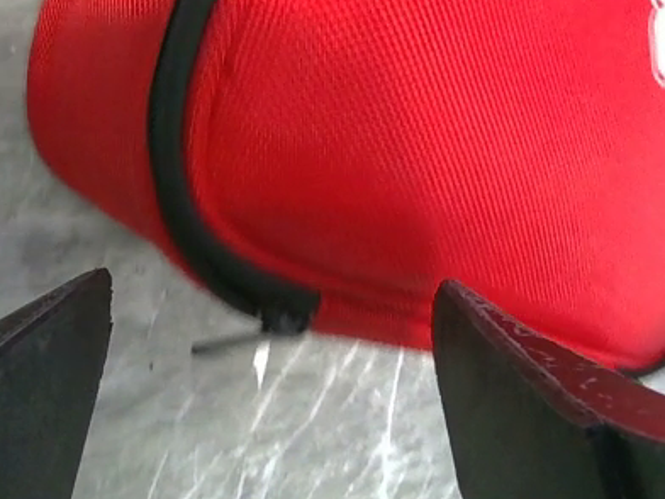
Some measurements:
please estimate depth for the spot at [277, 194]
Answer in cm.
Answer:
The depth is 13.0 centimetres.
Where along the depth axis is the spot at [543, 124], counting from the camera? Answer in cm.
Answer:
It's roughly 16.2 centimetres from the lens.
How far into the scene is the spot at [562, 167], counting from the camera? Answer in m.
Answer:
Somewhere near 0.171 metres.
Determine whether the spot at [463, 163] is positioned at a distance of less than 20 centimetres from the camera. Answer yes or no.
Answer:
Yes.
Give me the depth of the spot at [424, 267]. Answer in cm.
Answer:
Around 15.7 centimetres.
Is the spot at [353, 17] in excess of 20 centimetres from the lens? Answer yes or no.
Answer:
No.
